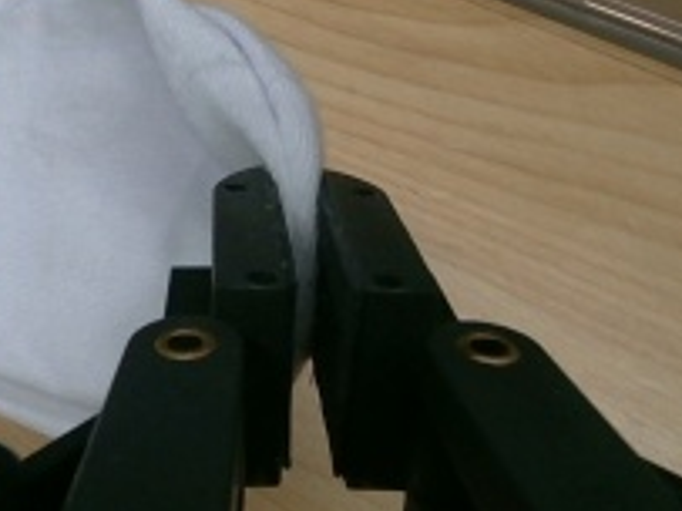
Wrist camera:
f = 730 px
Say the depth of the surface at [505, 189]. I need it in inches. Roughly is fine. 7
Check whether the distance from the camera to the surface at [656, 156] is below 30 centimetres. yes
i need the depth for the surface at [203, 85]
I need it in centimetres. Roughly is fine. 13
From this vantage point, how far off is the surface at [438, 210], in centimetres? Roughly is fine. 18
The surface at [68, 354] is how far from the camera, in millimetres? 135
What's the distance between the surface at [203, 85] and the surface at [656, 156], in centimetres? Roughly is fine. 12
